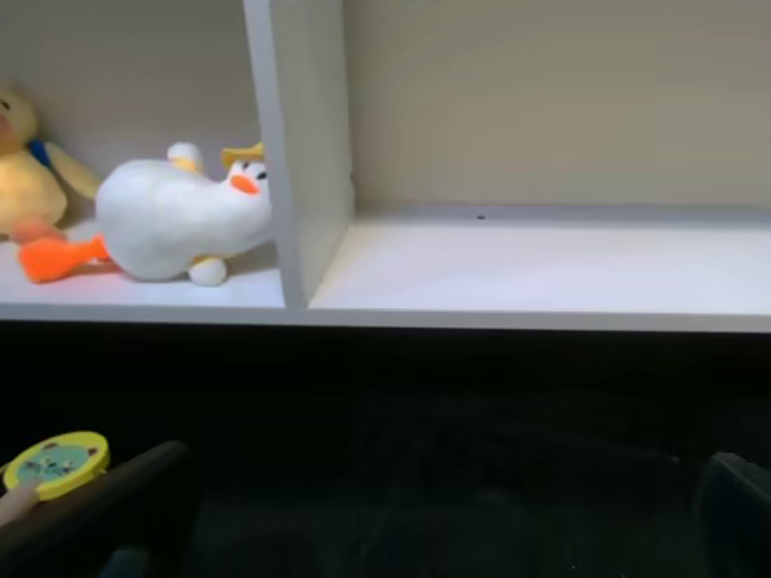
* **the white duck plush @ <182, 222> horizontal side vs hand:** left
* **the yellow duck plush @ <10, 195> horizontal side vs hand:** left
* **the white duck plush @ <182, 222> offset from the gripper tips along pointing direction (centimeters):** 21
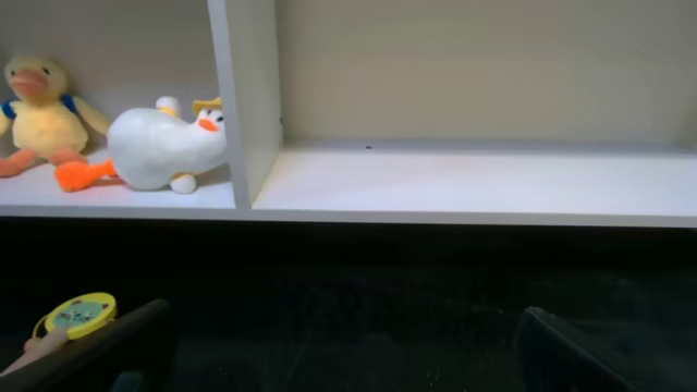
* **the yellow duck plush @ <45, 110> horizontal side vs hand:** left
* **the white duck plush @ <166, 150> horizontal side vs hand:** left
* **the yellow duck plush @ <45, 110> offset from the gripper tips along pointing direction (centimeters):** 28
